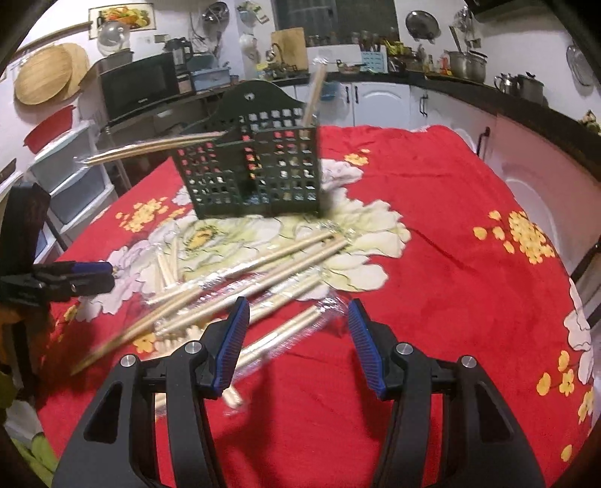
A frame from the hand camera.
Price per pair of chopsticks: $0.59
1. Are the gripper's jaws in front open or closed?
Open
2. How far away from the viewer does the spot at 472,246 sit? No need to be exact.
0.18 m
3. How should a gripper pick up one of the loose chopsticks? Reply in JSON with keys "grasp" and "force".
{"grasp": "pinch across the middle of the stick", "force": "gentle"}
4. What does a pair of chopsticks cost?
A pair of chopsticks costs $0.59.
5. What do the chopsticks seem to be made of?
They seem to be made of light wood or bamboo.
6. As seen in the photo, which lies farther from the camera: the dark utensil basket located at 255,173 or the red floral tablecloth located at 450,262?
the dark utensil basket
